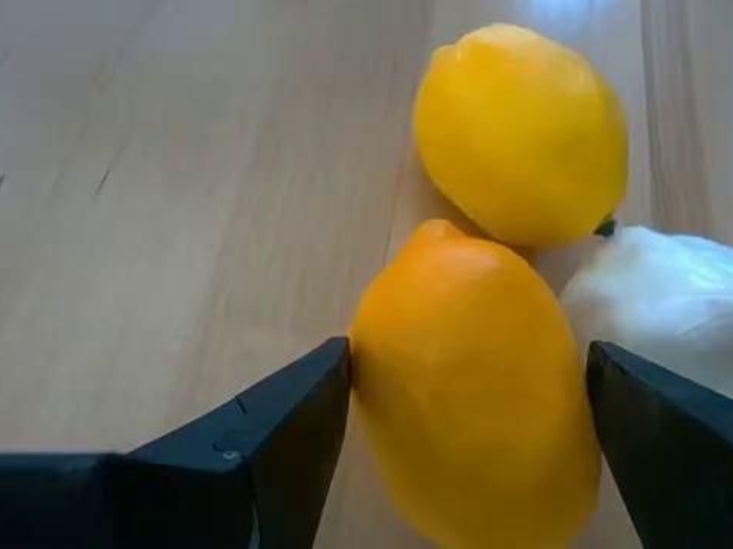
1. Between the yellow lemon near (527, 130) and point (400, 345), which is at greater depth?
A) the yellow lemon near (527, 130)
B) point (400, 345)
A) the yellow lemon near (527, 130)
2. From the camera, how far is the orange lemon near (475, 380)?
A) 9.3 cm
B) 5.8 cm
A) 9.3 cm
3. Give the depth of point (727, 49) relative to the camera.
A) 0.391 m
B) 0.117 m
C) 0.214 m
C) 0.214 m
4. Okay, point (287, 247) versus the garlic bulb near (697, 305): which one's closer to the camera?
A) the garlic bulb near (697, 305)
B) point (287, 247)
A) the garlic bulb near (697, 305)
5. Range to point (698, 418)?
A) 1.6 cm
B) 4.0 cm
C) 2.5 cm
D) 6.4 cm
D) 6.4 cm
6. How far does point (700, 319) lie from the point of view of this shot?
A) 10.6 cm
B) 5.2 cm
A) 10.6 cm
